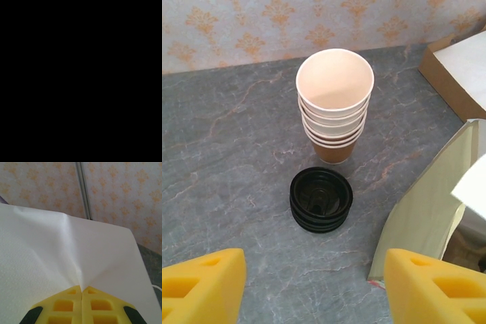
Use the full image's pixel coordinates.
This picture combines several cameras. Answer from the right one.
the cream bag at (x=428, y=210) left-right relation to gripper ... right
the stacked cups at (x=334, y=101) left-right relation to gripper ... right
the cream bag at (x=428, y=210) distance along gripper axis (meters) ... 0.10
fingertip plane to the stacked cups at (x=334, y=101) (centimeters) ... 29
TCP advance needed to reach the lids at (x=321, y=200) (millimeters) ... 253
